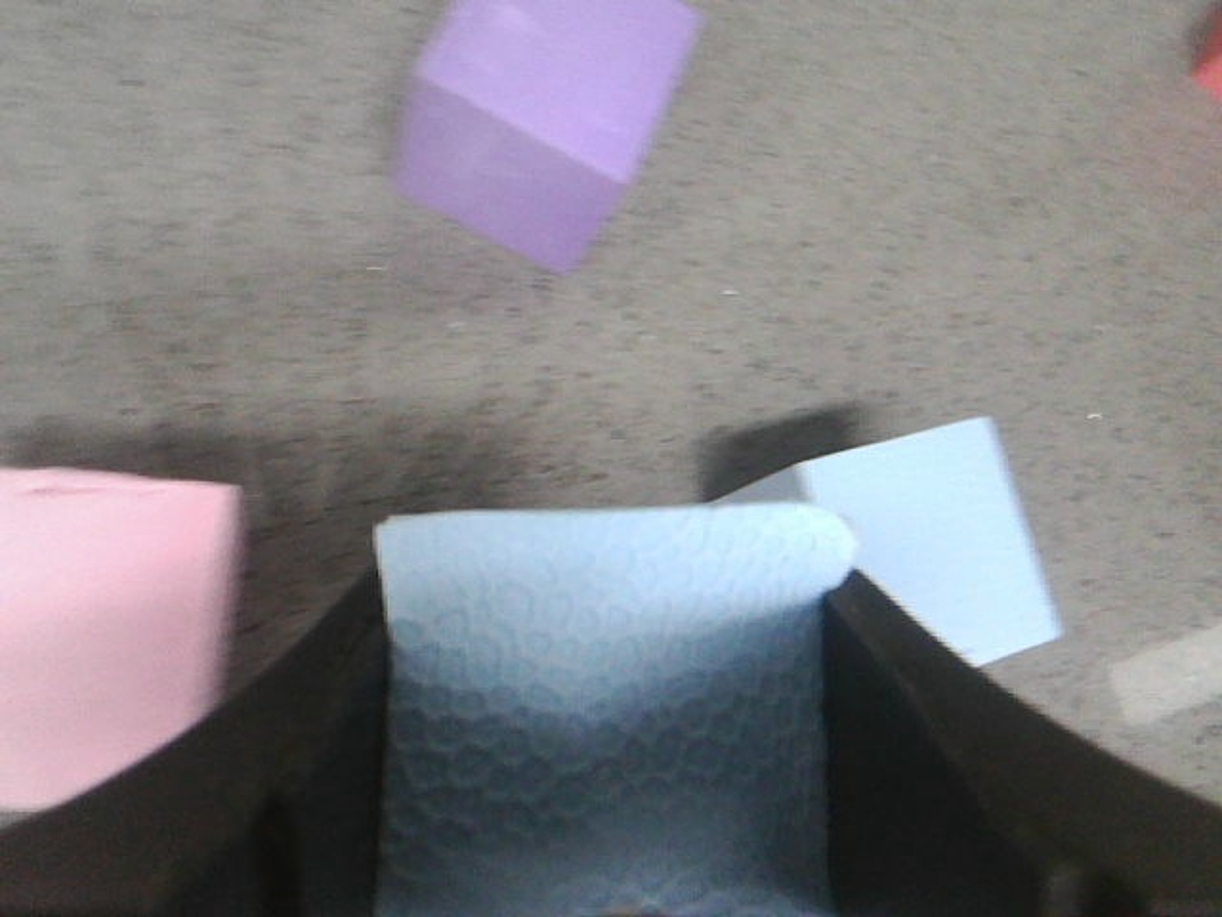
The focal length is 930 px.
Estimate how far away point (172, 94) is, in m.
0.269
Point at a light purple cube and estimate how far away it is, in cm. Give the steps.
Location: (541, 96)
Endpoints: (430, 43), (644, 149)
Size in the image = sqrt((644 - 430)**2 + (149 - 43)**2) = 239 px
Actual size ~ 5.8 cm
Depth = focal length * actual size / size in the image = 930 * 5.8 / 239 = 22.6 cm
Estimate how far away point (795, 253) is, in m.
0.322
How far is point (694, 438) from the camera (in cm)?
29.1
